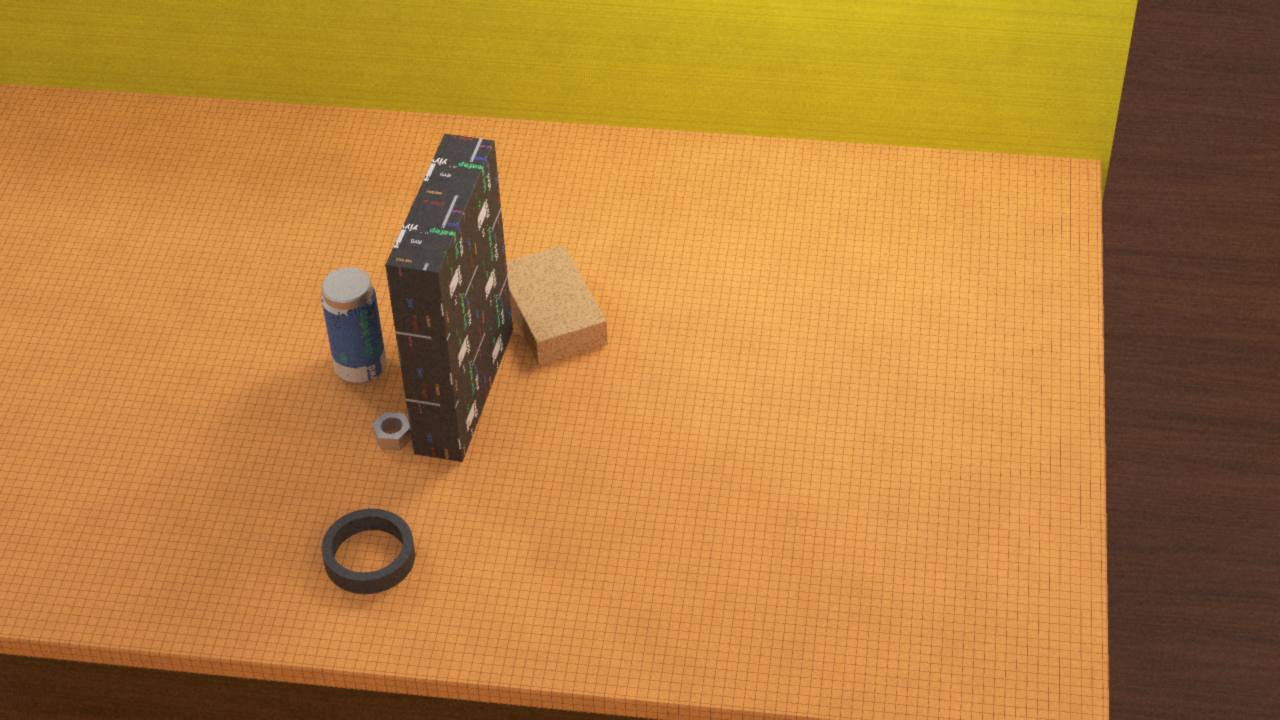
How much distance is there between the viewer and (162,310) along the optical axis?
2.595m

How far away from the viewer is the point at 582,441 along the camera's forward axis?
7.991 ft

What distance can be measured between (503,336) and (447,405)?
0.187m

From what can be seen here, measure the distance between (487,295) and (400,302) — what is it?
0.183m

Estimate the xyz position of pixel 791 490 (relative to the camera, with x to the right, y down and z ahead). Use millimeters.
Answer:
(166, 143, 2379)

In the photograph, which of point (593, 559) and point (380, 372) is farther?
point (380, 372)

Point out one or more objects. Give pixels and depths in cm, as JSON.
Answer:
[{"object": "nut", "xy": [392, 424], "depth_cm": 244.9}]

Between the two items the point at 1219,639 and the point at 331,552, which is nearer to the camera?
the point at 331,552

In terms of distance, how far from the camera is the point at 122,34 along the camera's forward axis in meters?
2.807

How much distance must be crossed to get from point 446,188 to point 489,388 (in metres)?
0.292

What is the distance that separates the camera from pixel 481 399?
2.459 metres

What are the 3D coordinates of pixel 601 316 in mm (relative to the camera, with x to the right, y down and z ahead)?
(-45, -50, 2514)

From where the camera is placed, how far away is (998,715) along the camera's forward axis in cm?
217.1

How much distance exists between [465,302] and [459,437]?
0.160 metres

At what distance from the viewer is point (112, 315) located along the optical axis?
2592mm

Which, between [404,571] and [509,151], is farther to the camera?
[509,151]

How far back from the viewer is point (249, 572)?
2319 millimetres

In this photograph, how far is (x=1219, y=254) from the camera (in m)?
3.628
